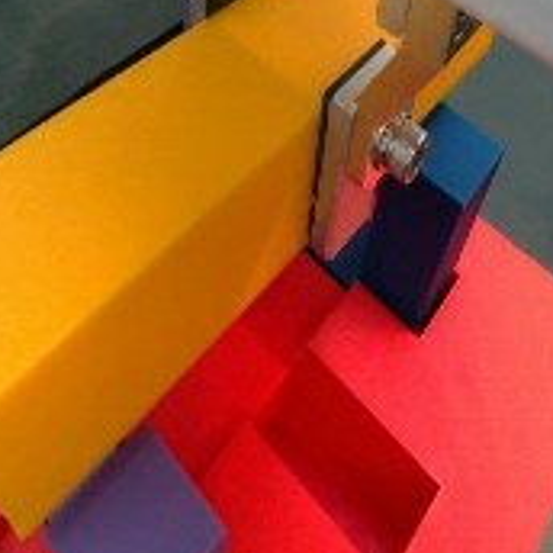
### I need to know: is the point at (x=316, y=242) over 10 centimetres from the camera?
yes

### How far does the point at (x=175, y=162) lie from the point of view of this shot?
9.9 centimetres

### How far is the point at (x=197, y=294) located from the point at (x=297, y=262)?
13.2 centimetres

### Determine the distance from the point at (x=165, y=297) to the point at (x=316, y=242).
5.2 centimetres

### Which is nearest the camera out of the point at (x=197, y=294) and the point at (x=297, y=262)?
the point at (x=197, y=294)

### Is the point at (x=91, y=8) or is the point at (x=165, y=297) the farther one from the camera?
the point at (x=91, y=8)

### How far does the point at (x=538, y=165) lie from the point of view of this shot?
34.4 centimetres

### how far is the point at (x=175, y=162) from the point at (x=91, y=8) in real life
28.7 centimetres

